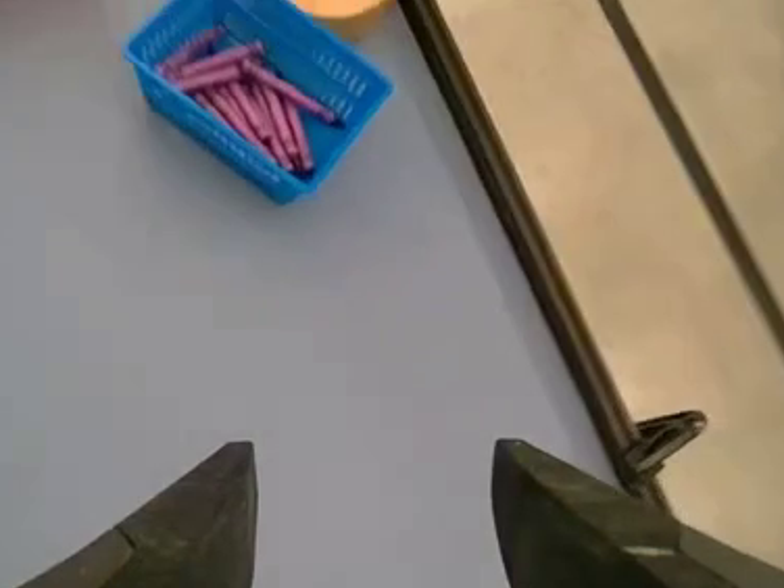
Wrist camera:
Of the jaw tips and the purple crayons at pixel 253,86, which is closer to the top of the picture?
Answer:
The purple crayons at pixel 253,86 is nearer the top of the picture than the jaw tips.
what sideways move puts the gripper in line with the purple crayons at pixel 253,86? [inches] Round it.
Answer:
Around 2 inches left.
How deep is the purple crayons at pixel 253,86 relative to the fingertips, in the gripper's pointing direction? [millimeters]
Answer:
I'd say 438 millimeters.
